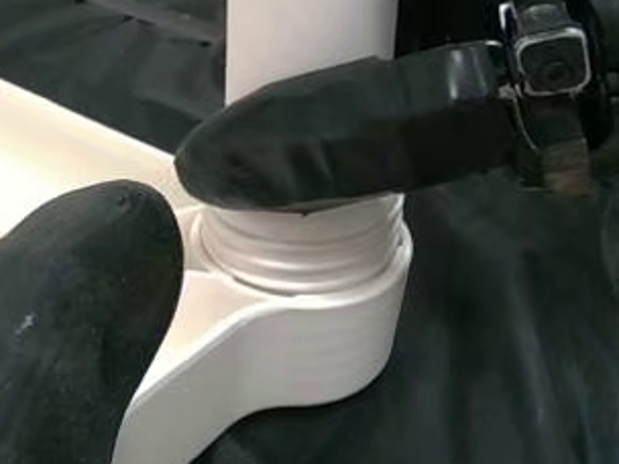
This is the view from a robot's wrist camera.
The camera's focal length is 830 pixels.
- Figure out whether the spot at pixel (x=483, y=151) or the spot at pixel (x=379, y=287) is nearer the camera.
- The spot at pixel (x=483, y=151).
- Find the distance between the spot at pixel (x=310, y=353) and the camera.
- Approx. 19.6 cm.
- does the spot at pixel (x=400, y=340) sit further than 10 cm away from the lens
- Yes.
- How much distance lies between the spot at pixel (x=508, y=277) and the spot at pixel (x=379, y=287), point to point?
- Approx. 6.9 cm.
- Camera distance of the spot at pixel (x=204, y=346)?
- Approx. 17.5 cm.
- Under 48 cm from the camera, the spot at pixel (x=353, y=375)?
- Yes.
